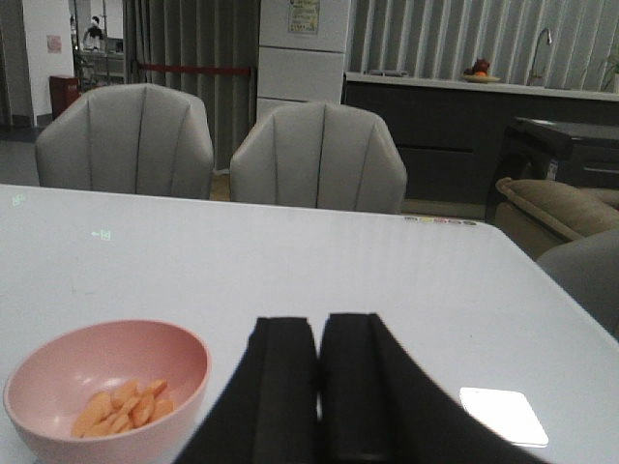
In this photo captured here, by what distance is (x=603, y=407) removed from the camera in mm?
447

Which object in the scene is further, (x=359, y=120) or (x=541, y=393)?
(x=359, y=120)

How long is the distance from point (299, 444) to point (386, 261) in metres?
0.671

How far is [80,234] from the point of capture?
2.417 ft

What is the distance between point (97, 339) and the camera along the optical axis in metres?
0.399

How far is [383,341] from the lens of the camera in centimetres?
9.7

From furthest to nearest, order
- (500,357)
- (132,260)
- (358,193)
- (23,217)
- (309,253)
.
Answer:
1. (358,193)
2. (23,217)
3. (309,253)
4. (132,260)
5. (500,357)

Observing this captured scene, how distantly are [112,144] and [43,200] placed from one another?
547 mm

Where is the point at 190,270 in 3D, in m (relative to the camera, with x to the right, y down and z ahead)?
(-0.158, 0.067, 0.648)

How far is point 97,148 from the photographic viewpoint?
4.508 ft

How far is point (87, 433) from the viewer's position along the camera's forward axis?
352 millimetres

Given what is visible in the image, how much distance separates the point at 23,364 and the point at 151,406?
96 millimetres

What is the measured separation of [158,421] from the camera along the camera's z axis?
0.996ft

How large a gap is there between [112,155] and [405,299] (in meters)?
1.077

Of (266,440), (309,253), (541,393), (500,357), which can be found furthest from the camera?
(309,253)

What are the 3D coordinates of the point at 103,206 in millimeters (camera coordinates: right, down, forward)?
(-370, -27, 875)

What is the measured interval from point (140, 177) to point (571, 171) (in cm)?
146.3

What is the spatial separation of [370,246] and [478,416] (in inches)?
15.21

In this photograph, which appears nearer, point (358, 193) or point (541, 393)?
point (541, 393)

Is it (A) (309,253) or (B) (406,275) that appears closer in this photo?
(B) (406,275)

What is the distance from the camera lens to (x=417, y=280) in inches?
26.44

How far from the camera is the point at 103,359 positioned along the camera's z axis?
0.399 m

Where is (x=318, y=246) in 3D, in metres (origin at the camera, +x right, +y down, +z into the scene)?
(0.020, 0.041, 0.770)
